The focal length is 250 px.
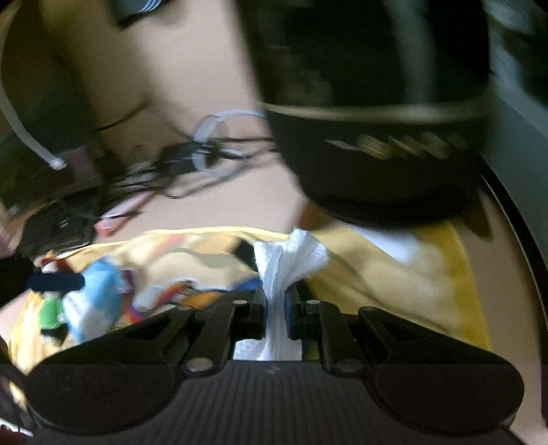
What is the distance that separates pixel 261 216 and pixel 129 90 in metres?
0.35

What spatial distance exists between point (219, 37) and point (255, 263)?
1.060ft

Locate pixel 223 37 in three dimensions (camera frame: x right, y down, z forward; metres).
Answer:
(-0.073, -0.280, 0.288)

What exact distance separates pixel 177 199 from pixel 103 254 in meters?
0.15

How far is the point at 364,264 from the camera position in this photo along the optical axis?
21.3 cm

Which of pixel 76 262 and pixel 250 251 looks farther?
pixel 76 262

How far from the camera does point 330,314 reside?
9.1 centimetres

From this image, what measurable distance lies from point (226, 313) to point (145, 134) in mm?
467

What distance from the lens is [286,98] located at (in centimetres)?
13.7

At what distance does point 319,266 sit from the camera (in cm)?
15.9

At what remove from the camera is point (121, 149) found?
454 millimetres

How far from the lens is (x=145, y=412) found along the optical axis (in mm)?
34

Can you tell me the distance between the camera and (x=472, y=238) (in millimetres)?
195

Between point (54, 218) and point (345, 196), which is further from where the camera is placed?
point (54, 218)

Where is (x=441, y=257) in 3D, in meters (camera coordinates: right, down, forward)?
(0.148, 0.025, 0.191)

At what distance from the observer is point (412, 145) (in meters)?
0.12

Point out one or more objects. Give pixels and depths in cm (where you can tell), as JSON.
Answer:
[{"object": "crochet doll", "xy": [51, 315]}, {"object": "crumpled white tissue", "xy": [291, 253], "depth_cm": 14.9}, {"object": "blue tissue pack", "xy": [99, 288], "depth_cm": 22.8}]

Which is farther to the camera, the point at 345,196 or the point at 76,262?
the point at 76,262
